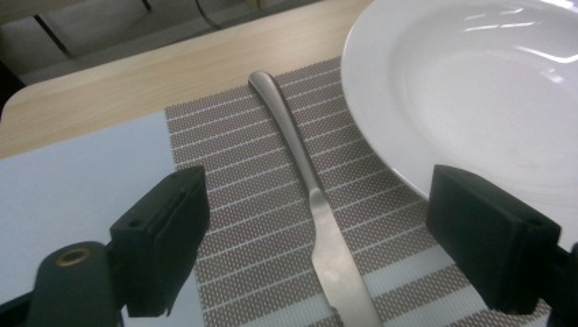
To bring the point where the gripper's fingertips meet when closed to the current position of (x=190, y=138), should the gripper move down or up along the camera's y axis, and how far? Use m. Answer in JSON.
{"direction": "up", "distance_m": 0.024}

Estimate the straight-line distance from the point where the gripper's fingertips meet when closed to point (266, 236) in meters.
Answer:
0.063

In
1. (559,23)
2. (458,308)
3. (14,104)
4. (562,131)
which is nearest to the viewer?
(458,308)

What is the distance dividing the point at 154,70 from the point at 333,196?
197mm

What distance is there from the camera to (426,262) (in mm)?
151

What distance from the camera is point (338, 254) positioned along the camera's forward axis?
155 millimetres

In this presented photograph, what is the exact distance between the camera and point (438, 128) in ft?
0.601

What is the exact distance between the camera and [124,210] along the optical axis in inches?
6.91

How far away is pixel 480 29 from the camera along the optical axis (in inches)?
8.35

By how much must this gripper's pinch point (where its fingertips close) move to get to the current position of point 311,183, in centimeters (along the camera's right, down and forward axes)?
(0.4, 0.4, 6.1)

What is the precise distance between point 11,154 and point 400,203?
0.914ft

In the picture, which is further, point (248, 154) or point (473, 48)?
point (473, 48)

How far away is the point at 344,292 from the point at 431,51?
171 mm

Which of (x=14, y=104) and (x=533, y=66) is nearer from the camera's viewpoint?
(x=533, y=66)

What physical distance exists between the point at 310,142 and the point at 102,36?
0.777m

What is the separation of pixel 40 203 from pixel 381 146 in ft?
0.672

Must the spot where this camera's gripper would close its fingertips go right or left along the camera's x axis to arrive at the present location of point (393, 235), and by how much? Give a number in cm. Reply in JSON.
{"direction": "right", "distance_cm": 4.7}

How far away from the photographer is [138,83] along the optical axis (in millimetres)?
253

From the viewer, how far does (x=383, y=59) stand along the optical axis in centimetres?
18.7

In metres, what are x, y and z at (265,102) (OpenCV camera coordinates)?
(-0.017, -0.043, 0.209)

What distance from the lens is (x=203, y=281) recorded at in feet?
0.504

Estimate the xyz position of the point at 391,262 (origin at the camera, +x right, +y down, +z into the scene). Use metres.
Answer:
(0.053, 0.051, 0.152)

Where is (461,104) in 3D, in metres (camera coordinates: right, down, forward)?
(0.113, -0.039, 0.193)

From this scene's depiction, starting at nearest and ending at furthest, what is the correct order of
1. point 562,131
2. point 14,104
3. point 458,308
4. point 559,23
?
point 458,308
point 562,131
point 559,23
point 14,104

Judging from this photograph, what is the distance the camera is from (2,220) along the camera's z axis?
177 mm

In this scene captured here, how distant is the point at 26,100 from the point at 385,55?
29.4 centimetres
